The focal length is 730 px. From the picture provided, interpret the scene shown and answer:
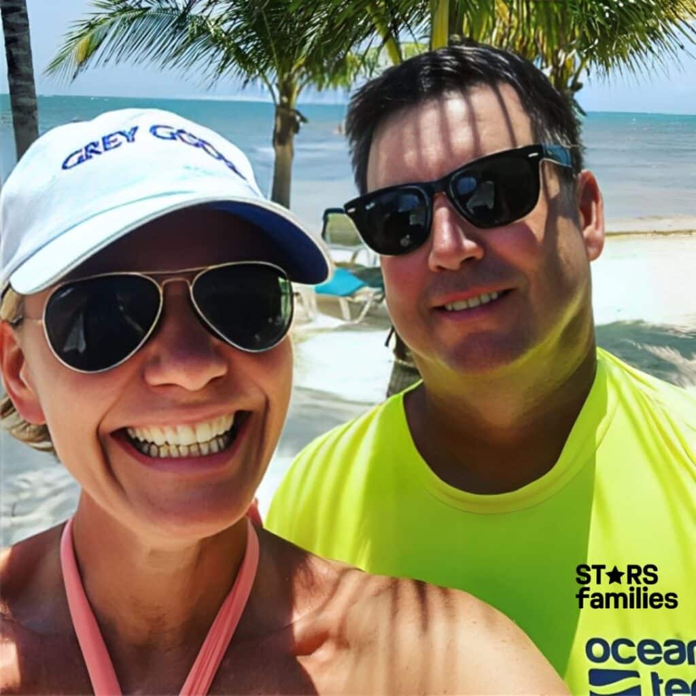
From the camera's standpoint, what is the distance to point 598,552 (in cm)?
152

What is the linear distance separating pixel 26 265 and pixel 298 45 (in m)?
2.87

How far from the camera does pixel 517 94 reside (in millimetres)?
1735

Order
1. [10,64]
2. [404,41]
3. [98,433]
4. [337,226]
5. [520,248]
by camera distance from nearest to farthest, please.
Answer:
[98,433], [520,248], [10,64], [404,41], [337,226]

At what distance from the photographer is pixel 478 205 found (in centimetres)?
159

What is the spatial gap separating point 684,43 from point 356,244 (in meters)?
4.75

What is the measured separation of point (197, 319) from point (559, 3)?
9.44 ft

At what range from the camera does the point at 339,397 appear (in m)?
6.75

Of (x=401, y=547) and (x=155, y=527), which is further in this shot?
(x=401, y=547)

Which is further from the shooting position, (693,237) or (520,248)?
(693,237)

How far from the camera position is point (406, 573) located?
1.60 m

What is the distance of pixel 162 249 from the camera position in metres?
1.06

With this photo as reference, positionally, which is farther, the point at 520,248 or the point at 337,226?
the point at 337,226

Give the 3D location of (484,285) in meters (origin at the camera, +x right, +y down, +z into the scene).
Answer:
(0.29, -0.13, 1.56)

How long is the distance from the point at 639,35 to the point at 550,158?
234 centimetres

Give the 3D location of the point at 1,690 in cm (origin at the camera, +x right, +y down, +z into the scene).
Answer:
(-58, 57, 122)

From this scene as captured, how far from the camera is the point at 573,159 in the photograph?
5.88 ft

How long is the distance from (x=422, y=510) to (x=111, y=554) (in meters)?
0.71

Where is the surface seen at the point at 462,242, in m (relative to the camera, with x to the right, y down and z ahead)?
(0.25, -0.23, 1.59)

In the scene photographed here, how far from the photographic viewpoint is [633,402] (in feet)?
5.49

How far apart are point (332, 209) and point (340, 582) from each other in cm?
706

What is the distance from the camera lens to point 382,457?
1743 mm

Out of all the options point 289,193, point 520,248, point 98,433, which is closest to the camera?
point 98,433
